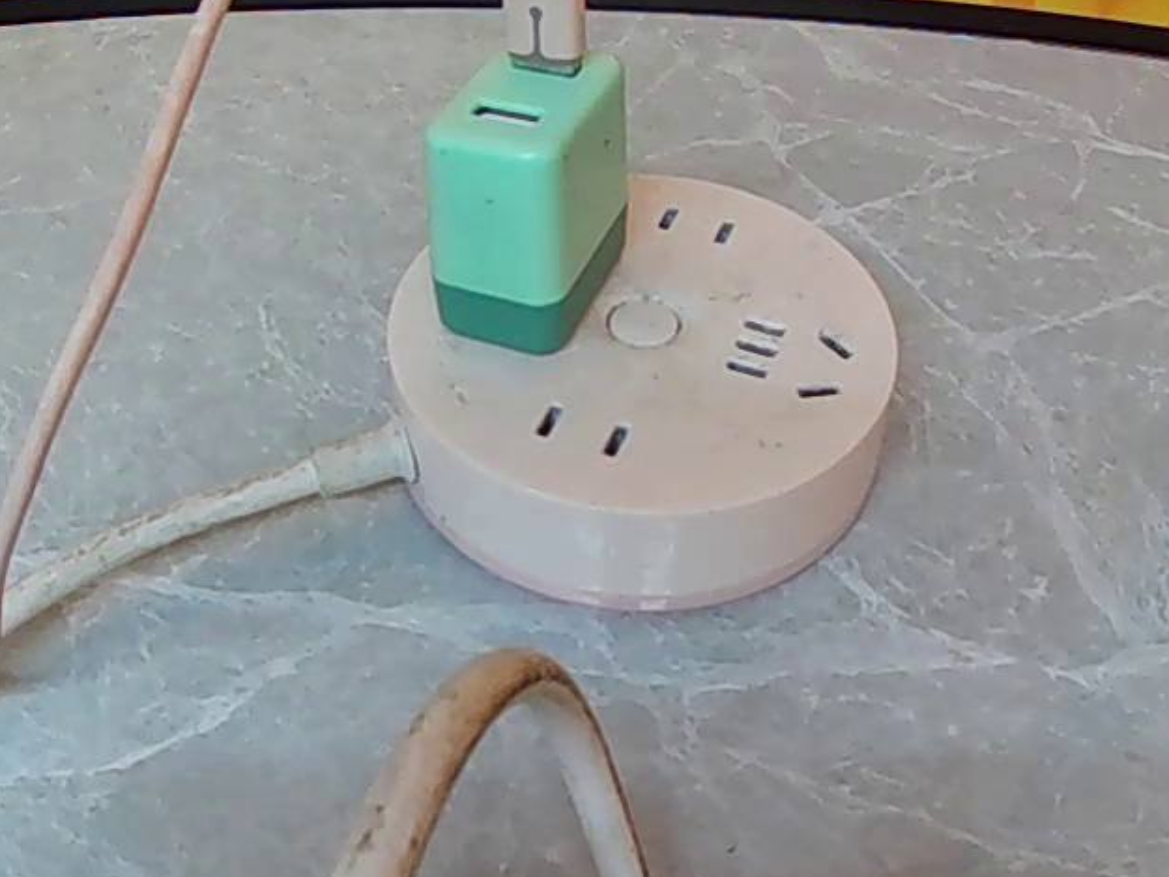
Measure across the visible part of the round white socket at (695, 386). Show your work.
True size ~ 9.3 cm
Edge pixels: (411, 437), (897, 351)
Size in the image = sqrt((897 - 411)**2 + (437 - 351)**2) = 494 px
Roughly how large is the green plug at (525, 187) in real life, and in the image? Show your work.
True size ~ 5.2 cm
Edge pixels: (525, 66), (525, 352)
Size in the image = 352 - 66 = 286 px
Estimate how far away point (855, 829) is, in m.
0.196
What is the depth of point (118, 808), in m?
0.196
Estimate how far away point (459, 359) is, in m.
0.234
